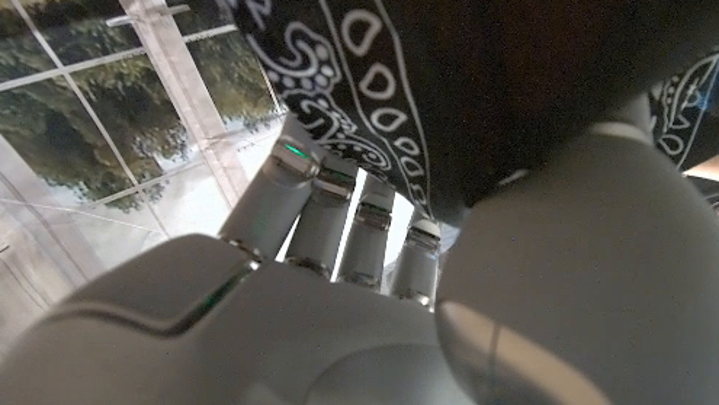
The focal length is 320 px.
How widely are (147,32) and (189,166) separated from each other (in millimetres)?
143

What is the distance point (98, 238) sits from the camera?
0.43 m

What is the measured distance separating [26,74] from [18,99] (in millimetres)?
25

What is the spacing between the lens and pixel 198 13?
410mm

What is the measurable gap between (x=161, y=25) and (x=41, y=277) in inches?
12.13

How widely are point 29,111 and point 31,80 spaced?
2.9cm

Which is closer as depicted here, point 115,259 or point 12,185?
point 12,185

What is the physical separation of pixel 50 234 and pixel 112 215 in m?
0.06

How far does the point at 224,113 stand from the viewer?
17.54 inches

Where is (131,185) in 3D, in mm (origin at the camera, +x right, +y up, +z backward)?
(-272, 19, -428)

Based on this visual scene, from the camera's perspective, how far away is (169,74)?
412 mm

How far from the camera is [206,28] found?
16.45 inches

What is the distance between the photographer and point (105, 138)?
0.41m

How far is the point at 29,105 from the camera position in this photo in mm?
374

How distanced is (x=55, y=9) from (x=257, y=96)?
7.63 inches

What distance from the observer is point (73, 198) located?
413 mm

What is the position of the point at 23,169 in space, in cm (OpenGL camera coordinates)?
(-35.3, 3.2, -39.0)

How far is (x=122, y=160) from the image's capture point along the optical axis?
16.46 inches

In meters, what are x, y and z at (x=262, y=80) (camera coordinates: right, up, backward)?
(-0.128, 0.152, -0.457)
